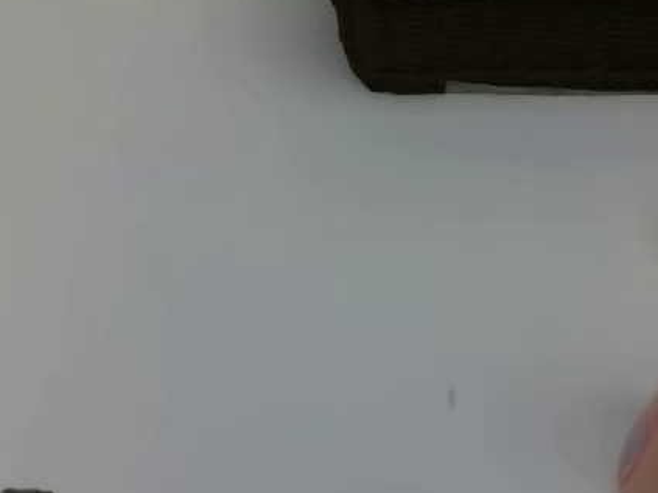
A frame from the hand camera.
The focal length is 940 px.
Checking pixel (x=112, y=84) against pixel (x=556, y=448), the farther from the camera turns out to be pixel (x=112, y=84).
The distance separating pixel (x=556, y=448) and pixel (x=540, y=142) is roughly 19.0cm.
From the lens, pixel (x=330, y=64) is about 57.0cm away.
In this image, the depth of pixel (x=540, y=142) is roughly 52.7cm.
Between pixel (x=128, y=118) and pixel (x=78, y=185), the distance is 5.6cm.
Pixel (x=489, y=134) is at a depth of 53.2cm.
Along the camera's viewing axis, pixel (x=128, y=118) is 53.6cm out.
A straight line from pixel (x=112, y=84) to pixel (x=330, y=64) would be 12.8cm long.
